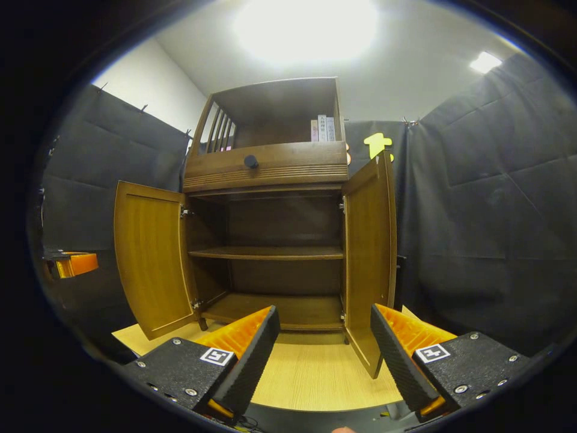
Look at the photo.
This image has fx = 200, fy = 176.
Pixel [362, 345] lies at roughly 6 centimeters from the camera.
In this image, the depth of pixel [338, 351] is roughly 8 centimeters.
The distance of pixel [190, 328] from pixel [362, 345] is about 12 centimeters.
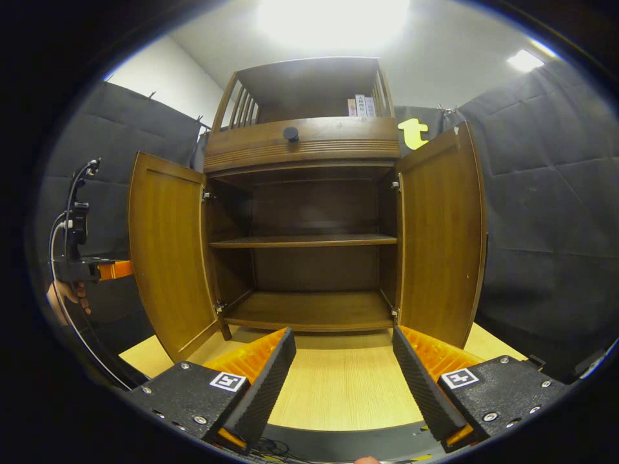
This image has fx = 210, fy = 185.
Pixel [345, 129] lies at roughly 8 centimeters from the camera.
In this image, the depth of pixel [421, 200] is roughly 7 centimeters.
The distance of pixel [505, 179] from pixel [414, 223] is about 13 centimeters.
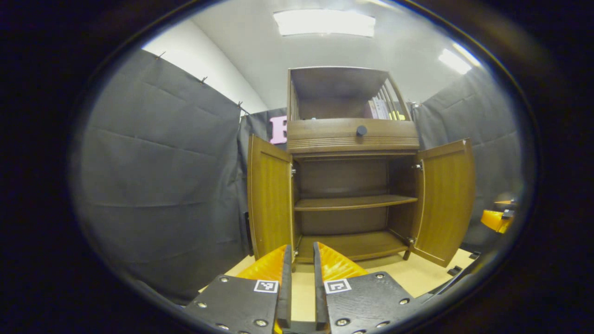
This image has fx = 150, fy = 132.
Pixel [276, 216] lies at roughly 45 centimeters from the camera.
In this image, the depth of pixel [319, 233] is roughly 88 centimeters.
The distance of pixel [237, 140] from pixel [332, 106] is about 114 centimeters.
